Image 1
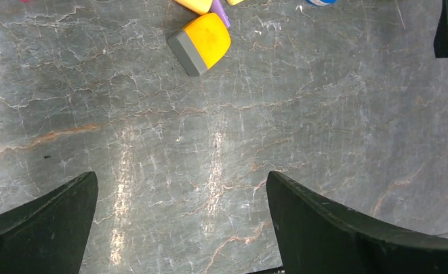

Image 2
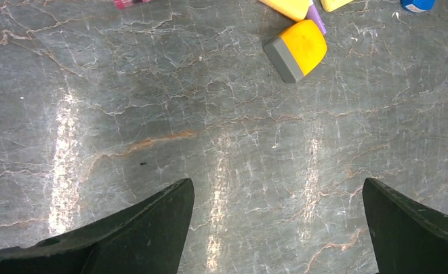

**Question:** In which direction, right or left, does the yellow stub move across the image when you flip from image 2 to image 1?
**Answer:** left

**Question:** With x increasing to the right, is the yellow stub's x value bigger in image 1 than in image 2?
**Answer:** no

